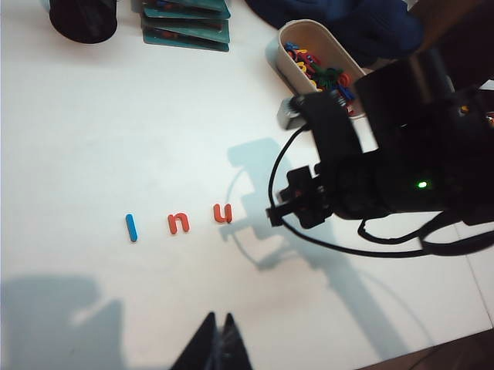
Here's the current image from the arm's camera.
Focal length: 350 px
How big is the gap between the gripper tips and the thin blue bar-shaped magnet? About 0.325 m.
